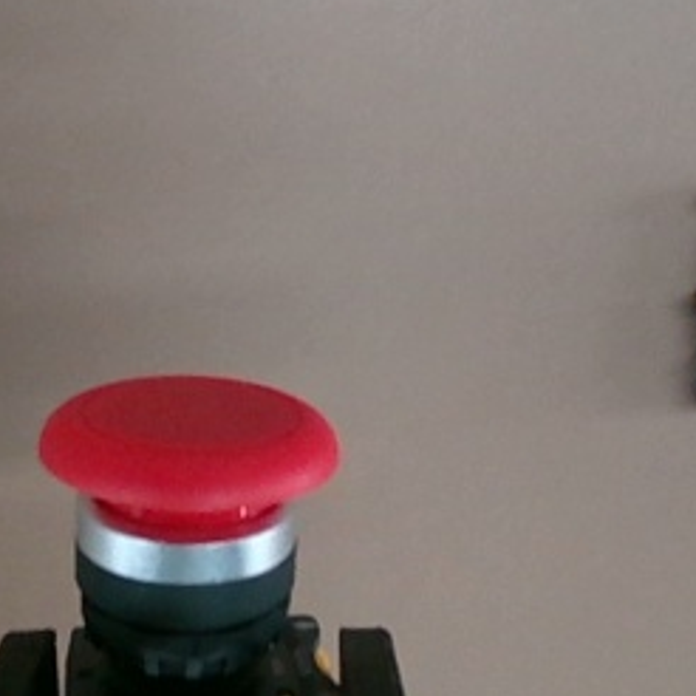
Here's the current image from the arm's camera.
Considering the gripper fingers open to 2.2 in, is the red-capped button too wide to fit between them? no
In this wrist photo, which way must the red-capped button be shifted sideways to sit at the horizontal centre? right
